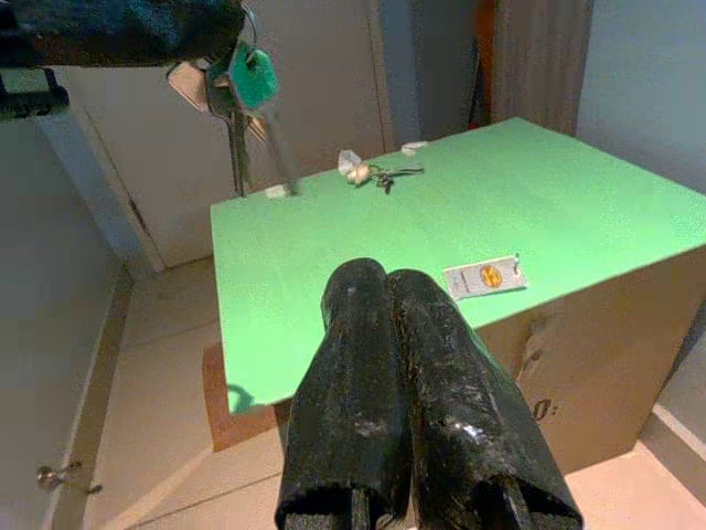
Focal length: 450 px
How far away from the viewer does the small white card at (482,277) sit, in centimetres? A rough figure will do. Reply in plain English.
Roughly 48 centimeters.
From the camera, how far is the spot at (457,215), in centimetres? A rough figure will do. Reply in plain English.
Roughly 59 centimeters from the viewpoint.
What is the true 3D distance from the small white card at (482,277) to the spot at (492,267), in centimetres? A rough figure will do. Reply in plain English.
Around 2 centimeters.
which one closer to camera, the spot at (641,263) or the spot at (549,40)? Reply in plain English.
The nearer one is the spot at (641,263).
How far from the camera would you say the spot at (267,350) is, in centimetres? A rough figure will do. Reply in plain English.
About 46 centimeters from the camera.
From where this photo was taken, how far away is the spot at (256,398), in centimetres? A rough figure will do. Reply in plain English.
Close to 41 centimeters.
